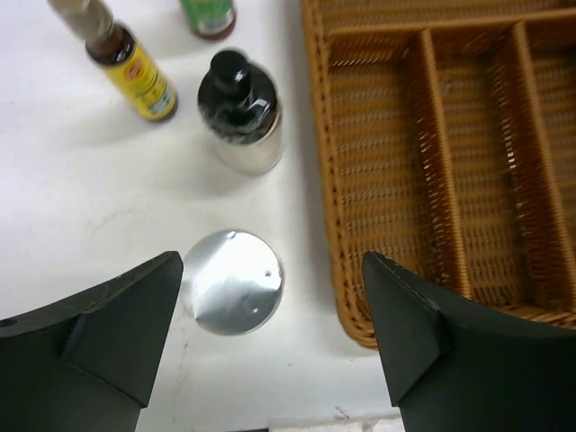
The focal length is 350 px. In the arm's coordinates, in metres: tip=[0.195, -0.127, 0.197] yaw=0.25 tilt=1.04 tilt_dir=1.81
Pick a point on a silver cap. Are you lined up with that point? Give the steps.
Silver cap: pixel (232, 279)
Where the gripper would land, going straight down: (271, 263)
Error right in the image ≈ -0.021 m
Error up in the image ≈ -0.009 m
Image right, in the arm's axes = (cos(yaw), sin(yaw)) = (cos(0.25), sin(0.25)) = (0.969, 0.247)
Image up, in the arm's axes = (-sin(yaw), cos(yaw)) = (-0.247, 0.969)
Move = error right * image right + error up * image up = -0.021 * (0.969, 0.247) + (-0.009) * (-0.247, 0.969) = (-0.018, -0.014) m
New position = tip + move = (0.195, -0.127) + (-0.018, -0.014) = (0.177, -0.141) m
Length of the move = sqrt((-0.018)^2 + (-0.014)^2) = 0.023 m
Lined up (within 0.02 m)? 0.023 >= 0.02, so no
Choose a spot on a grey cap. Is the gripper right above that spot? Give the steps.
Grey cap: pixel (88, 18)
Where the gripper would land, going straight down: (271, 263)
Error right in the image ≈ -0.115 m
Error up in the image ≈ 0.153 m
Image right, in the arm's axes = (cos(yaw), sin(yaw)) = (cos(0.25), sin(0.25)) = (0.969, 0.247)
Image up, in the arm's axes = (-sin(yaw), cos(yaw)) = (-0.247, 0.969)
Move = error right * image right + error up * image up = -0.115 * (0.969, 0.247) + 0.153 * (-0.247, 0.969) = (-0.149, 0.120) m
New position = tip + move = (0.195, -0.127) + (-0.149, 0.120) = (0.046, -0.007) m
Length of the move = sqrt((-0.149)^2 + 0.120^2) = 0.191 m
Lined up (within 0.02 m)? 0.191 >= 0.02, so no
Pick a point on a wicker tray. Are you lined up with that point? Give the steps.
Wicker tray: pixel (481, 143)
Where the gripper would land, going straight down: (271, 263)
Error right in the image ≈ 0.205 m
Error up in the image ≈ 0.121 m
Image right, in the arm's axes = (cos(yaw), sin(yaw)) = (cos(0.25), sin(0.25)) = (0.969, 0.247)
Image up, in the arm's axes = (-sin(yaw), cos(yaw)) = (-0.247, 0.969)
Move = error right * image right + error up * image up = 0.205 * (0.969, 0.247) + 0.121 * (-0.247, 0.969) = (0.169, 0.168) m
New position = tip + move = (0.195, -0.127) + (0.169, 0.168) = (0.364, 0.041) m
Length of the move = sqrt(0.169^2 + 0.168^2) = 0.238 m
Lined up (within 0.02 m)? 0.238 >= 0.02, so no
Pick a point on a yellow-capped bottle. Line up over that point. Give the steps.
Yellow-capped bottle: pixel (114, 49)
Where the gripper would land, going straight down: (271, 263)
Error right in the image ≈ -0.113 m
Error up in the image ≈ 0.154 m
Image right, in the arm's axes = (cos(yaw), sin(yaw)) = (cos(0.25), sin(0.25)) = (0.969, 0.247)
Image up, in the arm's axes = (-sin(yaw), cos(yaw)) = (-0.247, 0.969)
Move = error right * image right + error up * image up = -0.113 * (0.969, 0.247) + 0.154 * (-0.247, 0.969) = (-0.148, 0.121) m
New position = tip + move = (0.195, -0.127) + (-0.148, 0.121) = (0.047, -0.006) m
Length of the move = sqrt((-0.148)^2 + 0.121^2) = 0.191 m
Already lined up (within 0.02 m)? 0.191 >= 0.02, so no
